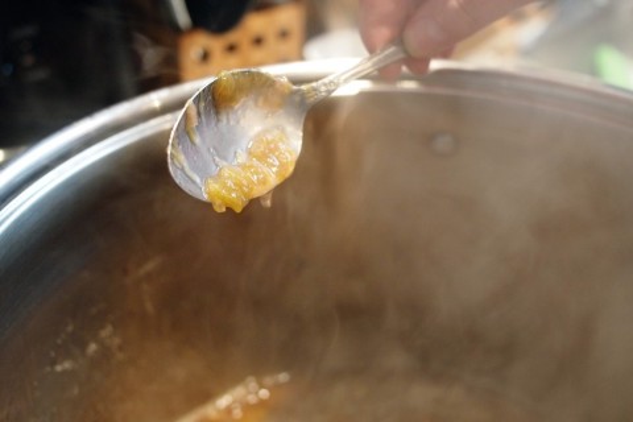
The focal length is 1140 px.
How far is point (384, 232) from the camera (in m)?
0.51
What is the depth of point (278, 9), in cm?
54.7
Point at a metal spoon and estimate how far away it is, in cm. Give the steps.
Pixel: (247, 119)
Opposite edges: (168, 158), (400, 45)
Size in the image = √((400 − 168)² + (158 − 45)²) = 258 px
Physical size ≈ 9.5 cm
Depth = focal length × physical size / size in the image = 1140 × 9.5 / 258 = 42.0 cm
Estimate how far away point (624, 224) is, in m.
0.47
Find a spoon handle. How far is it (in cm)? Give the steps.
Pixel: (352, 73)
Opposite edges: (303, 96), (404, 48)
Size in the image = √((404 − 303)² + (96 − 48)²) = 112 px
Physical size ≈ 4.2 cm
Depth = focal length × physical size / size in the image = 1140 × 4.2 / 112 = 42.8 cm
